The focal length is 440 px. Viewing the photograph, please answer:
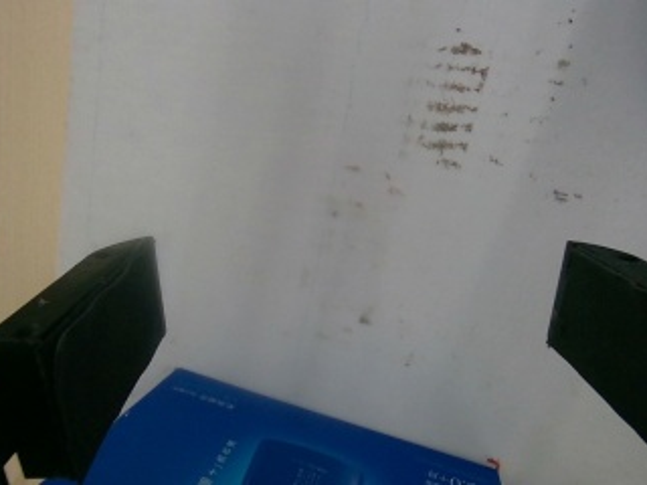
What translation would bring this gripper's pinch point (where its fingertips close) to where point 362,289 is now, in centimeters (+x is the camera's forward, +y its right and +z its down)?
(18.5, 1.9, 2.6)

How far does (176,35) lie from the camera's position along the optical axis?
0.288 meters

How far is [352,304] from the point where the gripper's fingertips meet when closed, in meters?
0.192

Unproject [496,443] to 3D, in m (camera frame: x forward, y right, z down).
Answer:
(0.302, 0.118, 0.138)

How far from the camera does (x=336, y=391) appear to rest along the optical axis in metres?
0.316

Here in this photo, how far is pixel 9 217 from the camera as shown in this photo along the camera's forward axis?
0.367 meters

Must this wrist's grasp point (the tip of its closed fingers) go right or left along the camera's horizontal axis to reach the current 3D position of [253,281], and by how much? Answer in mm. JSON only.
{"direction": "left", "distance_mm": 57}

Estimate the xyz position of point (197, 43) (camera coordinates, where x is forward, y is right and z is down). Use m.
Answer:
(0.286, -0.084, -0.132)

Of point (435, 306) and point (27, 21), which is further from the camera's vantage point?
point (27, 21)

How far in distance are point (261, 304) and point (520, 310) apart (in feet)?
0.566

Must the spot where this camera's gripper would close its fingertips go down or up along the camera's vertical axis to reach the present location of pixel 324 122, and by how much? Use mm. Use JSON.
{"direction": "up", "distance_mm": 84}

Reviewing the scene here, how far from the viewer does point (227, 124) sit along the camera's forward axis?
29.3cm

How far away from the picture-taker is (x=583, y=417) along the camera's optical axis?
28.8cm

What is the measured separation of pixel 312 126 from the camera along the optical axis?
0.283 m

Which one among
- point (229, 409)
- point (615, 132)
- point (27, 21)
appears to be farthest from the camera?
point (27, 21)

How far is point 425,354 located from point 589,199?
13.9 cm

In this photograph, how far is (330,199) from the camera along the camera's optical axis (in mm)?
290

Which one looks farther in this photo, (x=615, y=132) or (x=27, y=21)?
(x=27, y=21)

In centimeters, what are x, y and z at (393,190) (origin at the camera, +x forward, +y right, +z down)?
(28.2, 4.4, -3.3)

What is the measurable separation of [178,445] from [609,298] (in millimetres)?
254

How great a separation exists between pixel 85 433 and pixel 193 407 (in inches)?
9.73

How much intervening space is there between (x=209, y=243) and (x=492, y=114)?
20.4 cm

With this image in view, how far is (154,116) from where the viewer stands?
302 mm

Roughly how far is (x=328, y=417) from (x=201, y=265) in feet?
0.474

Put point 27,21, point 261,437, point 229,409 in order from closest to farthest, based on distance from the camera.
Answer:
point 261,437 → point 229,409 → point 27,21

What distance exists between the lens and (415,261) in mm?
288

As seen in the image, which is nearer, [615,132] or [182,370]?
[615,132]
